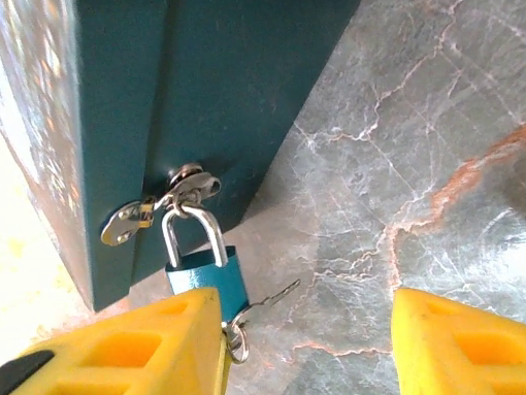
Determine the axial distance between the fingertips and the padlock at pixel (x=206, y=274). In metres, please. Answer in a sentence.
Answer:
The along-axis distance from the fingertips to the padlock at pixel (x=206, y=274) works out to 0.036 metres.
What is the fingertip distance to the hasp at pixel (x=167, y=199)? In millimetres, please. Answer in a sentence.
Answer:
The distance separating the hasp at pixel (x=167, y=199) from the fingertips is 57 millimetres.
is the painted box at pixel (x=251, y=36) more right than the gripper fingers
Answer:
no
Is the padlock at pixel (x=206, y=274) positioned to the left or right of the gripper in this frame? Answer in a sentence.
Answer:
To grasp the padlock at pixel (x=206, y=274), the jaws have to slide left.
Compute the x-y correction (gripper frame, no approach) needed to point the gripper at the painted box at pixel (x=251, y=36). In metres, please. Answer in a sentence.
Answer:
The sideways and vertical offset from the gripper's axis to the painted box at pixel (x=251, y=36) is 0.013 metres to the left and 0.057 metres up.
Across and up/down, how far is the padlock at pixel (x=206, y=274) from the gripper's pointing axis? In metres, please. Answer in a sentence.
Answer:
In gripper coordinates, pointing the fingers straight at the padlock at pixel (x=206, y=274) calls for a shift of 0.034 metres to the left and 0.023 metres down.
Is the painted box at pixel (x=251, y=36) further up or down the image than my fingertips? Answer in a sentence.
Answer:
The painted box at pixel (x=251, y=36) is further up in the image.
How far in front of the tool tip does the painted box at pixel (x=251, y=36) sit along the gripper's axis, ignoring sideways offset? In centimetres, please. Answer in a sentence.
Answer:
In the gripper's forward direction, the gap from the tips to the painted box at pixel (x=251, y=36) measures 2.4 centimetres.
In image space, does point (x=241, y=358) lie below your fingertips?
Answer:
Yes.
